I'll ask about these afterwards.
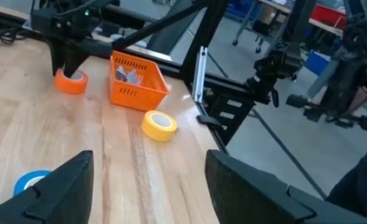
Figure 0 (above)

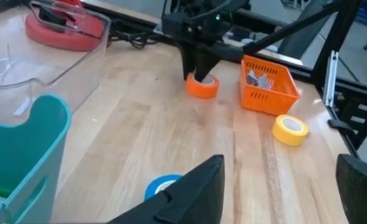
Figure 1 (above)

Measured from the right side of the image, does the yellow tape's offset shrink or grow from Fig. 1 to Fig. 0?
Grow.
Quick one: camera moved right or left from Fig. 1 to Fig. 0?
Right.
